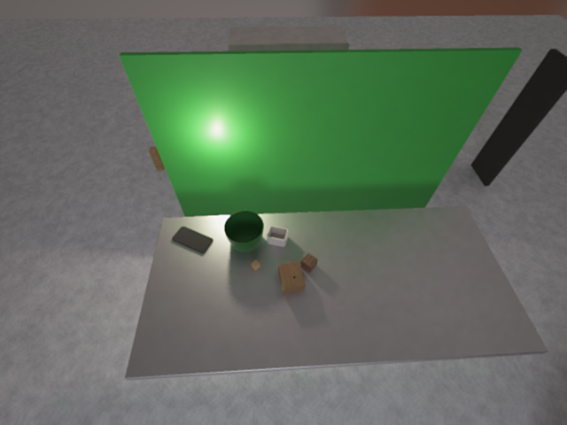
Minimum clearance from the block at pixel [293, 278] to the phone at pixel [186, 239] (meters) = 0.27
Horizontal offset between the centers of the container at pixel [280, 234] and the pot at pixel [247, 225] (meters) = 0.12
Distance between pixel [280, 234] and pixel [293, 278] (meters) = 0.21
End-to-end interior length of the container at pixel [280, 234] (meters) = 0.06
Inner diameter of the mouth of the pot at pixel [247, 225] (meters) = 0.14
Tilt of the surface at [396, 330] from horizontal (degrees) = 0
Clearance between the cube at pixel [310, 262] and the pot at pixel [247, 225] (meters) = 0.16
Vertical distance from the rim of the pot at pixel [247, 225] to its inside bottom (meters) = 0.08
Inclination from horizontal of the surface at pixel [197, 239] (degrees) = 0
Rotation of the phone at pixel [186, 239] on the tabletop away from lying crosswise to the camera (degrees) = 25
